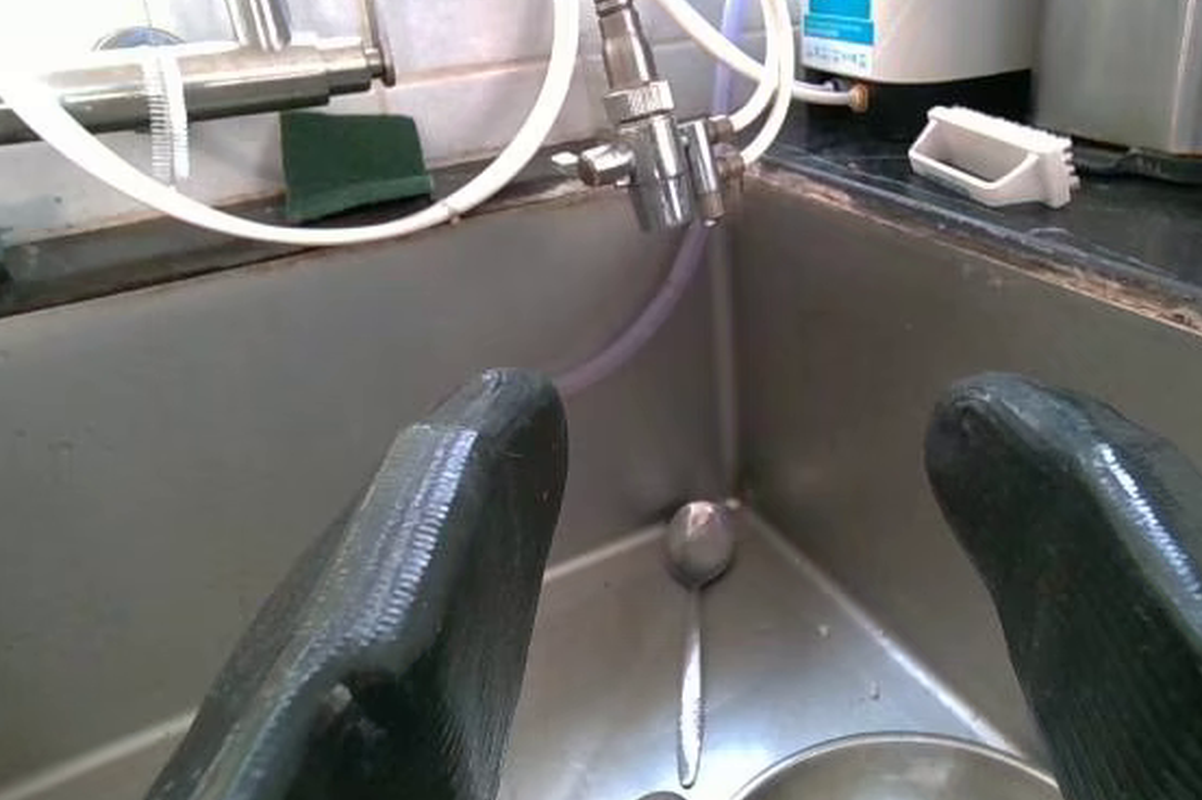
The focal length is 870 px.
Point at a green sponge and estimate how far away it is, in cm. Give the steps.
Position in the image: (346, 164)
Endpoints: (283, 168), (423, 154)
Size in the image = sqrt((423 - 283)**2 + (168 - 154)**2) = 141 px
Physical size ~ 6.2 cm
Depth = focal length * physical size / size in the image = 870 * 6.2 / 141 = 38.3 cm
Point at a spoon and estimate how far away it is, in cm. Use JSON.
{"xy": [698, 533], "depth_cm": 48.9}
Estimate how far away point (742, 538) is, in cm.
50.8
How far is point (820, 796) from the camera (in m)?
0.344
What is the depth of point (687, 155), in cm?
32.0
